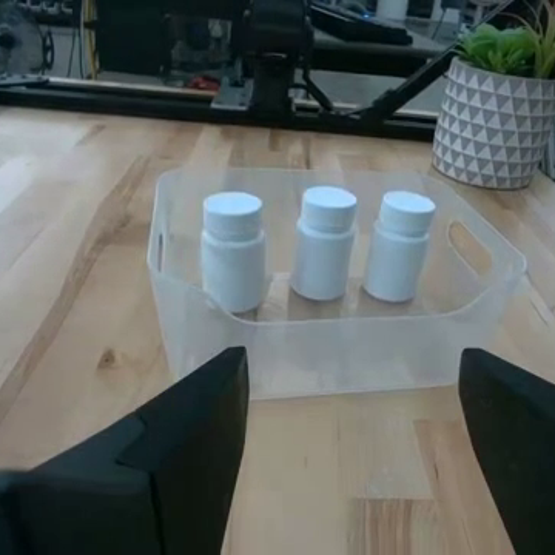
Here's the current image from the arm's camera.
Prompt: Along the gripper's pointing direction, how far is the fingertip plane from the basket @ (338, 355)?
A. 20.4 cm
B. 13.0 cm
Response: B

